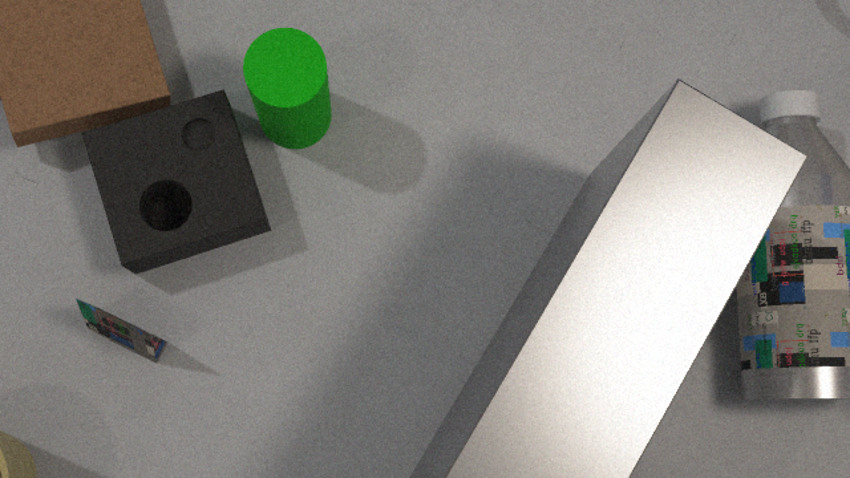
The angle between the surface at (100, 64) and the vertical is 80°.
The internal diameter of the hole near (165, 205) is 2.7 centimetres.
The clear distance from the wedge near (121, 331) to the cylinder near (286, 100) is 12.1 centimetres.
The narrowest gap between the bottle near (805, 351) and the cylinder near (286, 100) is 21.6 centimetres.
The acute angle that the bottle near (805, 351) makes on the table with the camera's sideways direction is 90°.
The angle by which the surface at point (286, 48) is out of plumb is 90°.
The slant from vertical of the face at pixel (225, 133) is 90°.
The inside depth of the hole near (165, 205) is 3.2 centimetres.
